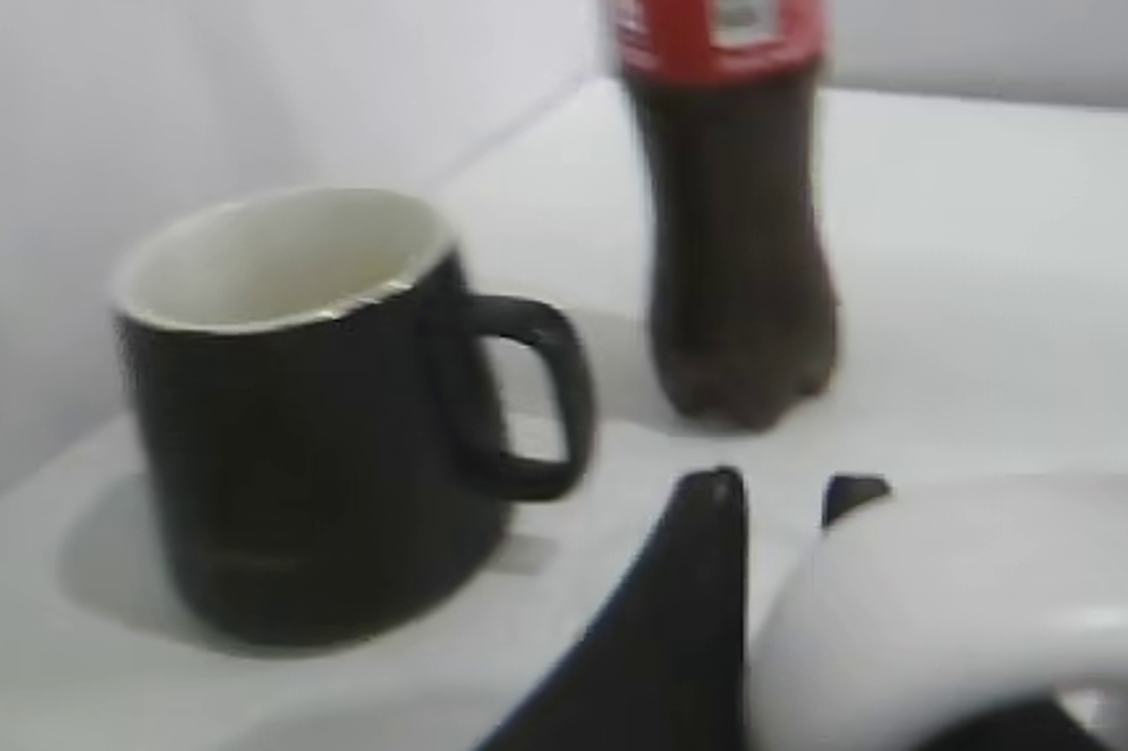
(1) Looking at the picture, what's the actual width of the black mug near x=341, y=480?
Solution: The black mug near x=341, y=480: about 10.3 centimetres.
